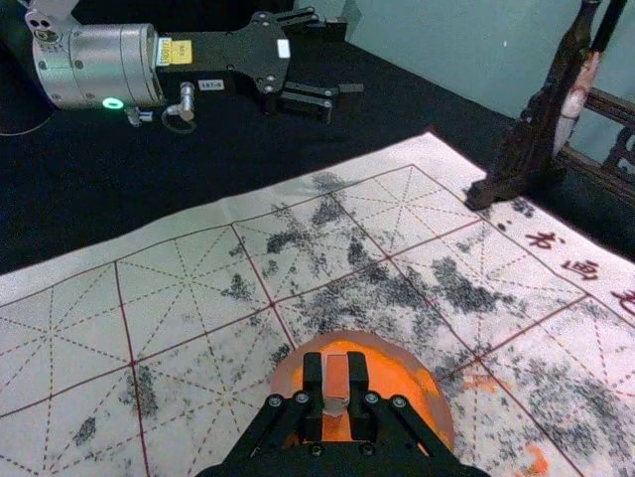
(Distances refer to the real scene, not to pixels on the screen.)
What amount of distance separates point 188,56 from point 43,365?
0.232 metres

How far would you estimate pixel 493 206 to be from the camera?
0.346 metres

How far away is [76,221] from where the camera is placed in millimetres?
357

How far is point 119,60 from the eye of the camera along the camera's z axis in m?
0.262

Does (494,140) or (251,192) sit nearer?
(251,192)

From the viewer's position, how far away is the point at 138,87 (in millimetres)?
274

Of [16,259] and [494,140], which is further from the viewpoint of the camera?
[494,140]

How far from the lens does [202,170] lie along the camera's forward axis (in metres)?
0.411

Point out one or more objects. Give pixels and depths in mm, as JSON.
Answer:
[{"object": "orange ink", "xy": [383, 374], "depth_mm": 217}, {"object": "block", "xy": [336, 376], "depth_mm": 144}]

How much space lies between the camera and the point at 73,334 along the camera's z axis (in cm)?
26.9

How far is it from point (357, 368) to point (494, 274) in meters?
0.185

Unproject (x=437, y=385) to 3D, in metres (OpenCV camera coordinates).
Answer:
(0.067, 0.081, 0.215)

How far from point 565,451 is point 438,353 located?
3.09 inches

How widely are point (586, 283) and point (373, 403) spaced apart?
0.224m

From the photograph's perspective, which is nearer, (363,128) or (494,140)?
(494,140)

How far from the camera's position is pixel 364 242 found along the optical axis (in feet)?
1.055

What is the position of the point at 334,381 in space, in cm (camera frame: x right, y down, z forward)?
(0.7, 5.2, 14.3)

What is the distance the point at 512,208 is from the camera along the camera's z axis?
342 millimetres
